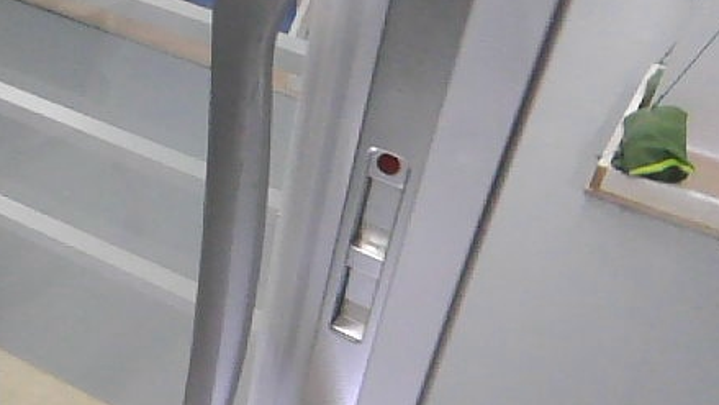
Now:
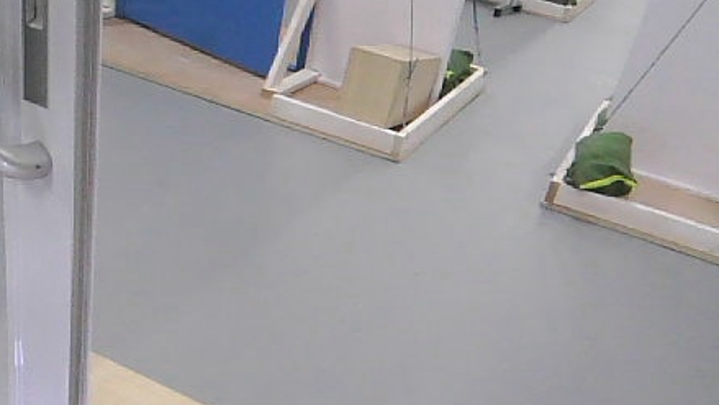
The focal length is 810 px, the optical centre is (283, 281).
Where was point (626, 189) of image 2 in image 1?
[682, 175]
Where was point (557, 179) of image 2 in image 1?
[604, 163]
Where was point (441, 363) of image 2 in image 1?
[478, 394]
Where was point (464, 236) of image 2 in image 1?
[501, 233]
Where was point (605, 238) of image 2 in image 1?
[658, 232]
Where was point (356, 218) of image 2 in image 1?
hidden
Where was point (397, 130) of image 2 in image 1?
hidden
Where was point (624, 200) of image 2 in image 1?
[680, 188]
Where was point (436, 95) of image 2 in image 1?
hidden
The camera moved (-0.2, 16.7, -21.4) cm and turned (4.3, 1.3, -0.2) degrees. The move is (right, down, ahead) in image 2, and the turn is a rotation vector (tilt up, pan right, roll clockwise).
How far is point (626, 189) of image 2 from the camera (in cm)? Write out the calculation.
In image 1: (682, 175)
Lens distortion: small
Without the rotation = (682, 175) rotated by (-4.3, -1.3, 0.2) degrees = (657, 238)
Shift in y = 238 − 189 = 49 px
Pixels from centre = 238 − 281 = -43 px
Depth = (focal length × move down − pixels from centre × move ahead) / shift = (810 × 16.7 − (-43) × (-21.4)) / 49 = (13527 − 920.2) / 49 = 12606.8 / 49 = 257.3 cm
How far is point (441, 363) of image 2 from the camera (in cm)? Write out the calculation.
In image 1: (478, 394)
Lens distortion: small
Without the rotation = (478, 394) rotated by (-4.3, -1.3, 0.2) degrees = (461, 457)
Shift in y = 457 − 363 = 94 px
Pixels from centre = 457 − 281 = 176 px
Depth = (focal length × move down − pixels from centre × move ahead) / shift = (810 × 16.7 − 176 × (-21.4)) / 94 = (13527 − (-3766.4)) / 94 = 17293.4 / 94 = 184.0 cm
